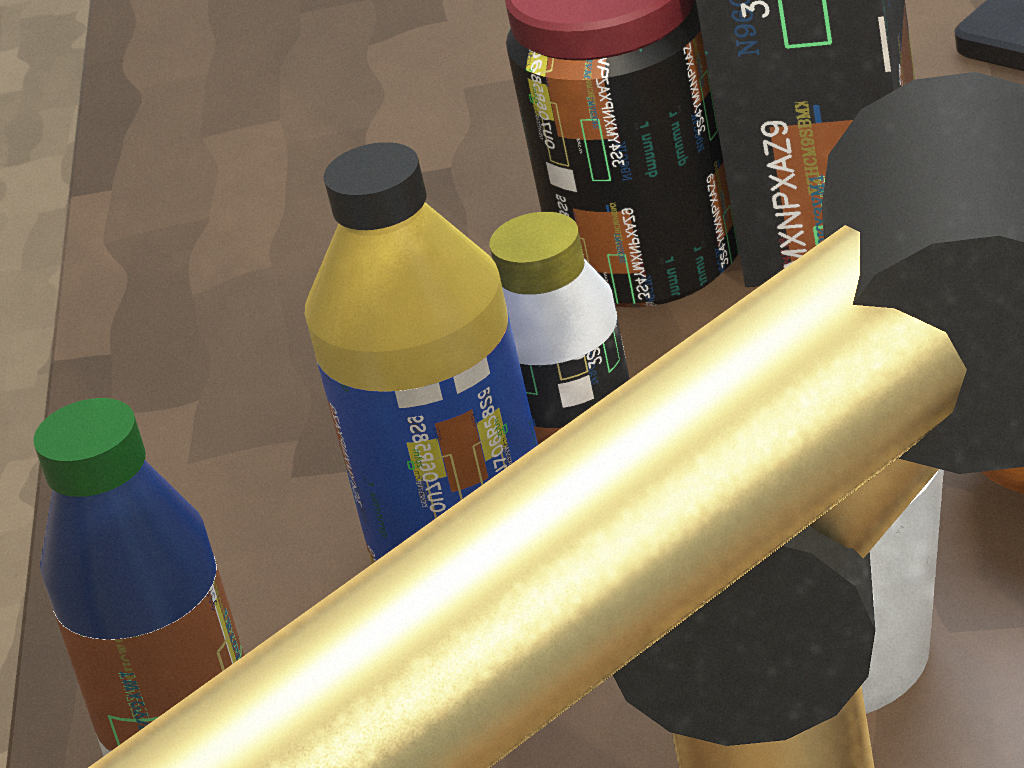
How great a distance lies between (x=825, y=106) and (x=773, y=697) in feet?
1.279

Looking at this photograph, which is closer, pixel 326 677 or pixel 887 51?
pixel 326 677

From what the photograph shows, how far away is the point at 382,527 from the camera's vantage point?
1042mm

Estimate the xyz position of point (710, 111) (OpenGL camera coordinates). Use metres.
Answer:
(0.071, 0.098, -1.148)

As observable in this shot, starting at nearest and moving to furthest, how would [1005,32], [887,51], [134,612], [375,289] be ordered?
[134,612] → [375,289] → [887,51] → [1005,32]

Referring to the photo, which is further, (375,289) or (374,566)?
(375,289)

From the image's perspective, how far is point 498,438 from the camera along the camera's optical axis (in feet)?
3.358

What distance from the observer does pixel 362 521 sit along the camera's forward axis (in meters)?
1.054

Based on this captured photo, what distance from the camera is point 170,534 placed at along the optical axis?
93.2cm

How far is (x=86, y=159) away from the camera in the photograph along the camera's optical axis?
1.346 m

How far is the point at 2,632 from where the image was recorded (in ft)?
7.013

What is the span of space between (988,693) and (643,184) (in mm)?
255

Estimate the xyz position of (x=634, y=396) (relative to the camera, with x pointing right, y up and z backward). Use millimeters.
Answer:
(27, -3, -704)

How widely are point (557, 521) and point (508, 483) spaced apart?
1.7 centimetres

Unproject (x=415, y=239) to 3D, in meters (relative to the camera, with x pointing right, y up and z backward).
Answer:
(-0.030, 0.045, -0.992)

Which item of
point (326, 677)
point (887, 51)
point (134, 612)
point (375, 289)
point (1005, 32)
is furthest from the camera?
point (1005, 32)

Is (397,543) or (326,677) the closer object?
(326,677)

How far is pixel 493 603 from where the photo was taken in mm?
671

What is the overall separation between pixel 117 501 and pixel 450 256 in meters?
0.142

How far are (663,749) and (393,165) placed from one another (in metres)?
0.198

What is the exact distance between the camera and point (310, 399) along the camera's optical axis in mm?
1171

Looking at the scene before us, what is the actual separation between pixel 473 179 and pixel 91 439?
15.18 inches

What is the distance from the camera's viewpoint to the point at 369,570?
686 millimetres
